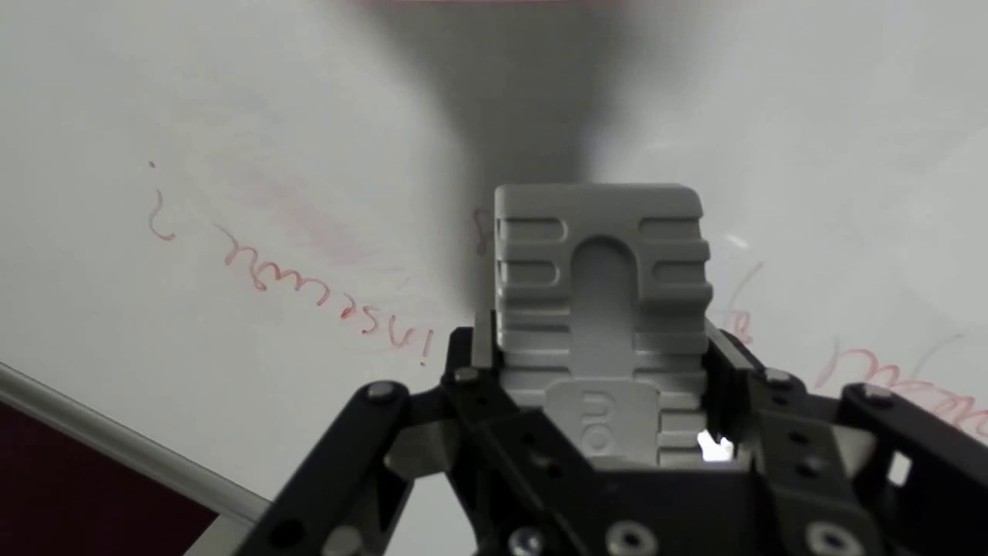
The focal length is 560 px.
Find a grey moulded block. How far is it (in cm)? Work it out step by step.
Position in the image: (605, 292)
Edges: (496, 325), (704, 325)
Size in the image = 704 - 496 = 208 px
Physical size ≈ 5.4 cm
Distance from the camera = focal length * physical size / size in the image = 560 * 5.4 / 208 = 14.5 cm
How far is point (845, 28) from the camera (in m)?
0.220
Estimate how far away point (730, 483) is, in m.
0.094
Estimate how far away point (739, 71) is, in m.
0.229
